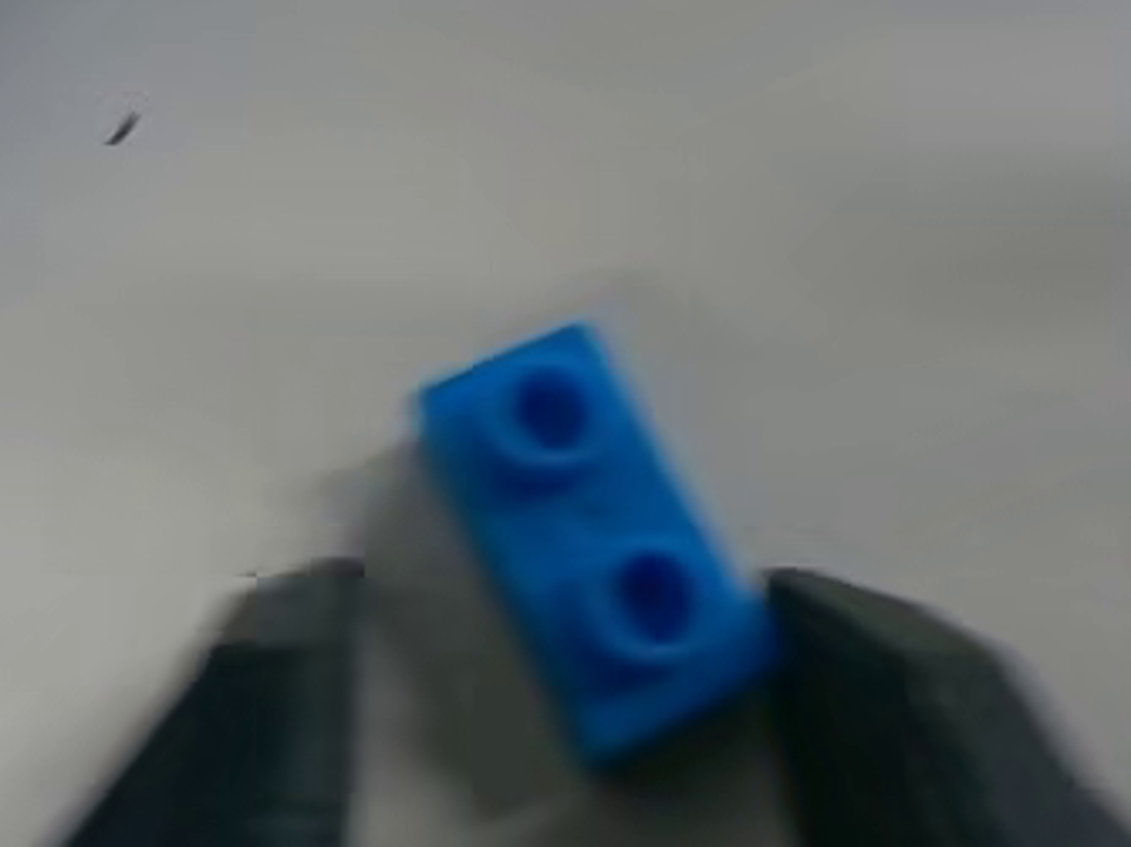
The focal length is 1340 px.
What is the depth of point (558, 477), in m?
0.100
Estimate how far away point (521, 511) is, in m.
0.101
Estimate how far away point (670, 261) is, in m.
0.119
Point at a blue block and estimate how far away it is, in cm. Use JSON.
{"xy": [643, 625], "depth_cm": 9.8}
